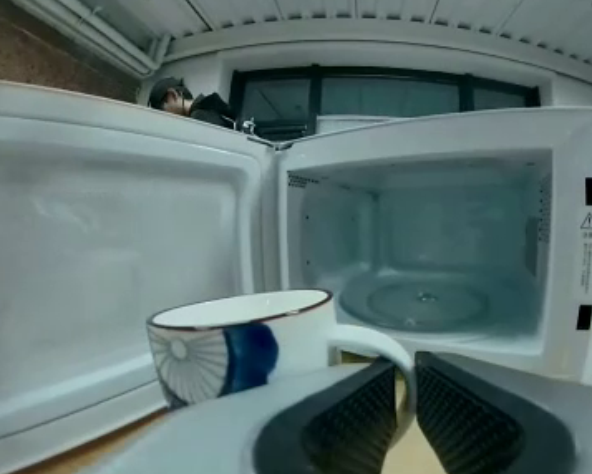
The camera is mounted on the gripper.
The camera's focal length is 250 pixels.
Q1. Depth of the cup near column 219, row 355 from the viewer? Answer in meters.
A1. 0.095m

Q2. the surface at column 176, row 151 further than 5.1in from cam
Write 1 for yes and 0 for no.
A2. 1

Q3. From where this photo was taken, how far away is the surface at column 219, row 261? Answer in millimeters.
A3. 244mm

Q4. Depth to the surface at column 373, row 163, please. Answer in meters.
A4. 0.238m

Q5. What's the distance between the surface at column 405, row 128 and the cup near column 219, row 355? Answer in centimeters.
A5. 22.1cm

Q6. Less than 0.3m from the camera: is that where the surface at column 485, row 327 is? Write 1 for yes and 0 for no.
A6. 1

